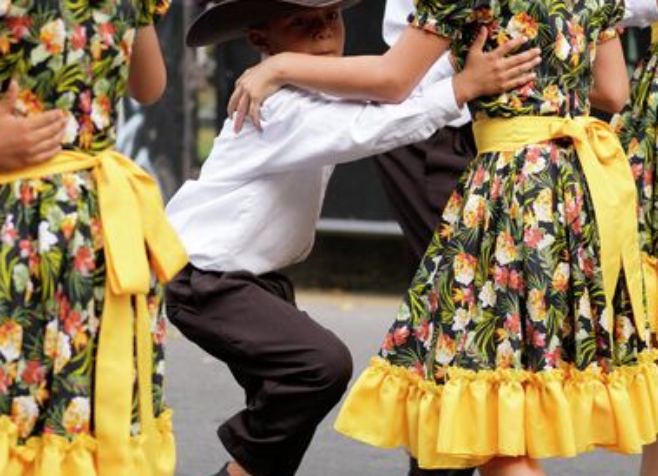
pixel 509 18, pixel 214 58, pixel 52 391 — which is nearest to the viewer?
pixel 52 391

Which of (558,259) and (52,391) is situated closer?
(52,391)

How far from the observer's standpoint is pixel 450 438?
9239 millimetres

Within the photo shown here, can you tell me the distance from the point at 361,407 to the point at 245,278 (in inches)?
34.6

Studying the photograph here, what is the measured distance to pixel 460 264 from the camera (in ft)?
30.9

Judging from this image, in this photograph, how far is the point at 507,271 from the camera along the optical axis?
30.6ft

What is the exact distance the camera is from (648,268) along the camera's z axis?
10898 mm

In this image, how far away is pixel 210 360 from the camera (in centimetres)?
1665

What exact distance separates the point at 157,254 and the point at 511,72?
4.56ft

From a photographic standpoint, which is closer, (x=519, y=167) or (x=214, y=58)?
(x=519, y=167)

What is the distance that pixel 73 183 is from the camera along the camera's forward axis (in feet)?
25.9

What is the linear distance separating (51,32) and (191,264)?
2755 millimetres

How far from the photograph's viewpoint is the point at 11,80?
7854 mm

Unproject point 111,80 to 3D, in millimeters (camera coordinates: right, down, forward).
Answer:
(-407, -295, 8155)

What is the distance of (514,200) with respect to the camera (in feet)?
30.7

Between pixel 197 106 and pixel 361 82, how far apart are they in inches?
382

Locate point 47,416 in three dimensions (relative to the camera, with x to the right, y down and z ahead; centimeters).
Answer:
(-50, 32, 779)

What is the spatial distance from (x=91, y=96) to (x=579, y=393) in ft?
5.76

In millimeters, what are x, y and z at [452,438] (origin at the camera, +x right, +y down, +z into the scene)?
(261, 425, 9239)

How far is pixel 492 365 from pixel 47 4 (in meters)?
1.86

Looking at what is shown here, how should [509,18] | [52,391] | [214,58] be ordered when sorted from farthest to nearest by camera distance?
[214,58]
[509,18]
[52,391]

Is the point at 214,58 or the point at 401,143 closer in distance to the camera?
the point at 401,143

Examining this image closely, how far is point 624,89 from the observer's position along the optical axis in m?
10.1
